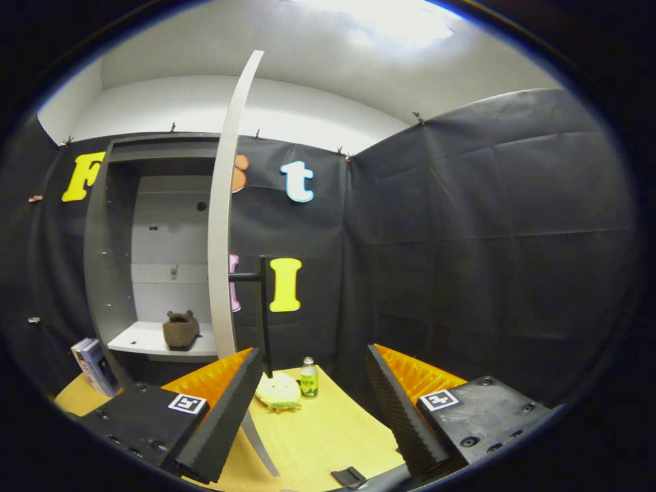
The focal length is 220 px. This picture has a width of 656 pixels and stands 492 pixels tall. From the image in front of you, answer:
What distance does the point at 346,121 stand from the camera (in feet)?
4.57

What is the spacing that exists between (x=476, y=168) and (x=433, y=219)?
0.29 m

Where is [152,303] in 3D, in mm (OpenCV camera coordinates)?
(-618, 228, 586)

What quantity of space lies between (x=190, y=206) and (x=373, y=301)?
908mm

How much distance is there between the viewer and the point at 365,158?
3.748 ft

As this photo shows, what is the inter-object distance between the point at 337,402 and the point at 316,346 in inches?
21.21

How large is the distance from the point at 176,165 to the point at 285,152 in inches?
27.78

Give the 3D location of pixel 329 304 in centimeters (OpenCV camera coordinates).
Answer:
(0.8, 35.7, 116.0)

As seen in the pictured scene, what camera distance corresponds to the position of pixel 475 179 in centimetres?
63.1

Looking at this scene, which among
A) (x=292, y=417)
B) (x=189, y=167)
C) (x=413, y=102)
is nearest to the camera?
(x=292, y=417)

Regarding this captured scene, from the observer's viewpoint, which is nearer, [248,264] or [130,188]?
[130,188]

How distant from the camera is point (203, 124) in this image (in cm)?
91.6

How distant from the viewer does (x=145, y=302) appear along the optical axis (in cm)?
57.3

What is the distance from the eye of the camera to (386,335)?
912mm

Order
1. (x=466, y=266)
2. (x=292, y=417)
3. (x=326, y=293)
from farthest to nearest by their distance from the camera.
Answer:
1. (x=326, y=293)
2. (x=466, y=266)
3. (x=292, y=417)

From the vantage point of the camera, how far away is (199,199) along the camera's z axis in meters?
0.71

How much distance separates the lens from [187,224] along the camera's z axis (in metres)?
0.68

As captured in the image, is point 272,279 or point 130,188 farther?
point 272,279

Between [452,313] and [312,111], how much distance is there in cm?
156.6

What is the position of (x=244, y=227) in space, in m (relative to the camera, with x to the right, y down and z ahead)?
(-0.388, -0.099, 0.989)

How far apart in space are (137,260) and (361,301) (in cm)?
101.5

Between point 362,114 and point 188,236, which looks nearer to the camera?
point 188,236

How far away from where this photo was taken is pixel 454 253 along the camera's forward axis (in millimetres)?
702
